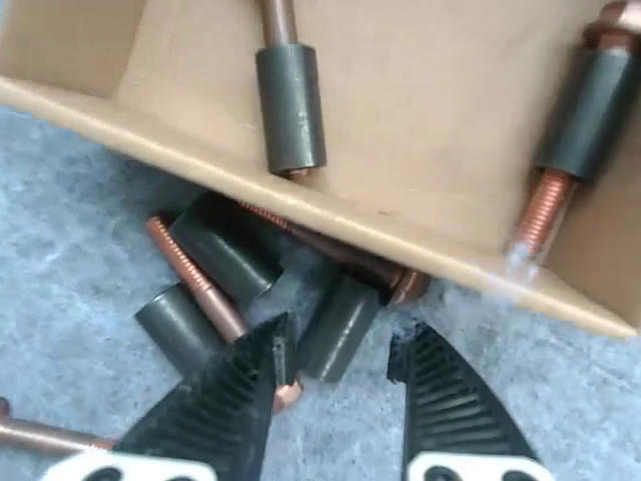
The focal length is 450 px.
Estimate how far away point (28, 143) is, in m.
0.153
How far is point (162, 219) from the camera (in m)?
0.149
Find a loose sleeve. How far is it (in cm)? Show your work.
Location: (351, 301)
Opposite edges: (310, 376), (362, 283)
Size in pixels = sqrt((362 - 310)^2 + (376 - 283)^2) = 107 px
Physical size ≈ 3.4 cm
Distance = focal length * physical size / size in pixels = 450 * 3.4 / 107 = 14.3 cm
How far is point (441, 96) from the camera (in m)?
0.143
